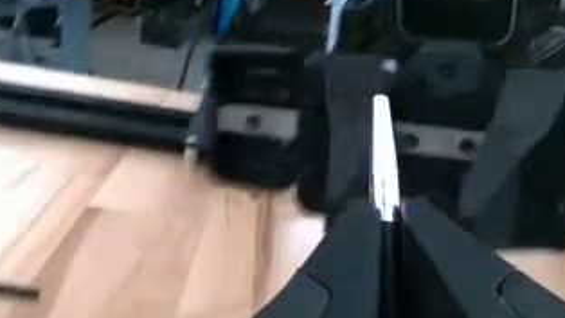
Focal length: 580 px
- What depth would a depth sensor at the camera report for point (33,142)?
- 55 cm
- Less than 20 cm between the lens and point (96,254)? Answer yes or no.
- no
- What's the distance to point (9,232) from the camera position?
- 42 cm
